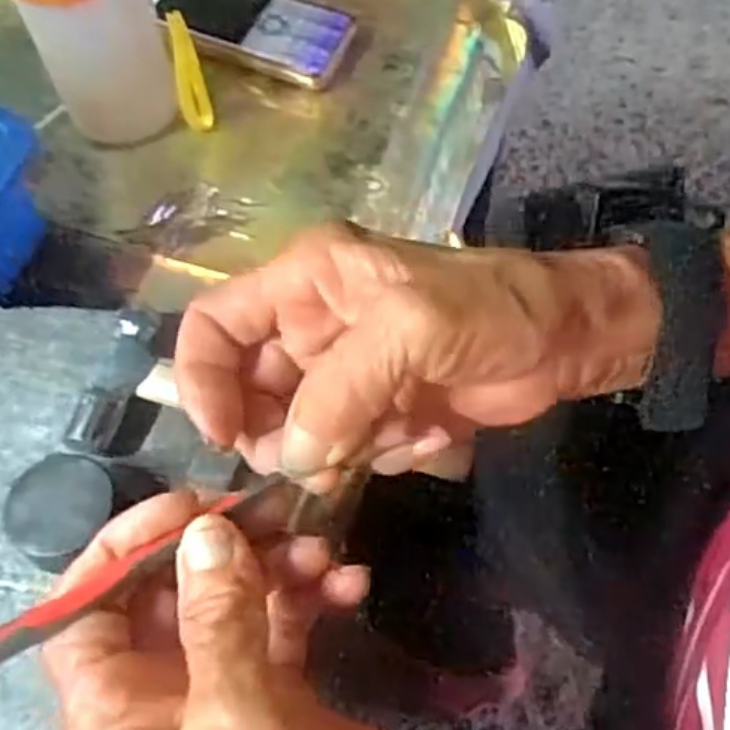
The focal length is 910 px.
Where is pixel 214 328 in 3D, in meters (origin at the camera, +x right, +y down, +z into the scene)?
(-0.042, -0.011, 0.260)

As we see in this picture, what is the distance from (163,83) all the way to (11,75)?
12.1 centimetres

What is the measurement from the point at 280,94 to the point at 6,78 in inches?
6.39

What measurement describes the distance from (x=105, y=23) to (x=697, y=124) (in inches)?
38.31

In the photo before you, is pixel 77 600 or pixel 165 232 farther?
pixel 165 232

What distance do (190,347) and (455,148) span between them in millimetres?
306

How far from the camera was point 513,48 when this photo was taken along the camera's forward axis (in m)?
0.560

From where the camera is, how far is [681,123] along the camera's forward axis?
1.209m

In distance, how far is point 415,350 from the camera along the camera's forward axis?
23.0 cm

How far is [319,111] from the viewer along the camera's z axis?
0.520 meters

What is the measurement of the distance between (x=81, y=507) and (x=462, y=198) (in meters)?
0.285

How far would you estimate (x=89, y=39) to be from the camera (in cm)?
45.3

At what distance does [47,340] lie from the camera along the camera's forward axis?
0.385 meters

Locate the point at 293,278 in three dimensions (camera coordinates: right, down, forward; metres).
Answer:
(-0.019, -0.025, 0.255)

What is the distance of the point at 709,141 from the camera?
1.193 meters

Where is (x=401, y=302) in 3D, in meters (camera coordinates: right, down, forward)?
(0.010, -0.016, 0.233)

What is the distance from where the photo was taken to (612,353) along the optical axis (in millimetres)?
269

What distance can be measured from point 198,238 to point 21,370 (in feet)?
0.435

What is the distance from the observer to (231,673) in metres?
0.208
